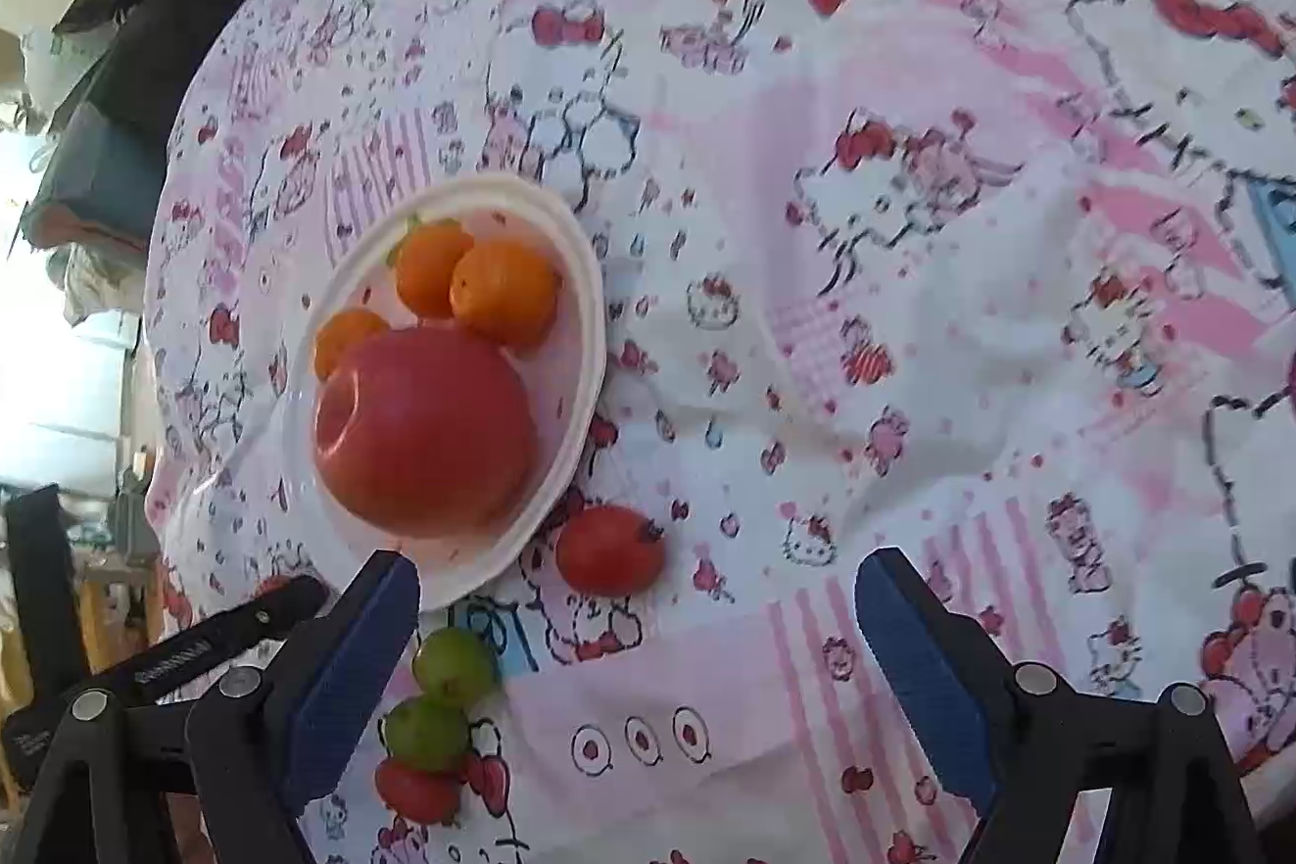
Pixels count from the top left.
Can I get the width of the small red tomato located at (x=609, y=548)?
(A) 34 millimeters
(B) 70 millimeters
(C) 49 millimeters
A
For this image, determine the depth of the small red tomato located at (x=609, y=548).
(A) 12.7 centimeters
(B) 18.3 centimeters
B
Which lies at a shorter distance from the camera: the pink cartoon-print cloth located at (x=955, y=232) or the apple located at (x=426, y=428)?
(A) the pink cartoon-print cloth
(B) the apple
A
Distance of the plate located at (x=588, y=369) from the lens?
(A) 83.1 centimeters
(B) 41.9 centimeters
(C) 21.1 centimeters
C
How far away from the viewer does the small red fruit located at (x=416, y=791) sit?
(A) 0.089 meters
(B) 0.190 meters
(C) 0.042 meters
B
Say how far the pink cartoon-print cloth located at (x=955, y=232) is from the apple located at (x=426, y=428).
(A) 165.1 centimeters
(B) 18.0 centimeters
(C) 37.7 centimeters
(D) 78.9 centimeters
B
